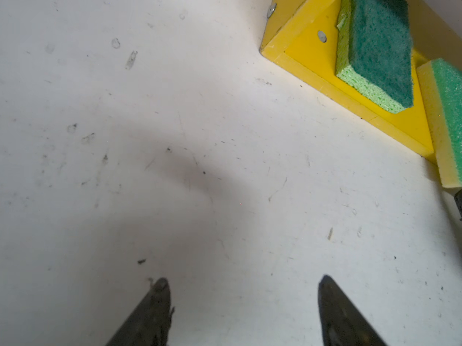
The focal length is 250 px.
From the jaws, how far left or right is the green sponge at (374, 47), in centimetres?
right: 10.1
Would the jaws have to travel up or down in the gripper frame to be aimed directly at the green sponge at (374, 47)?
up
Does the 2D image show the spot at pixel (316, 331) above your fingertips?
no
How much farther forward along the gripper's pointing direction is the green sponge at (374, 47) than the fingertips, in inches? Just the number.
5.6
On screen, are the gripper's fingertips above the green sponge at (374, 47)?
no
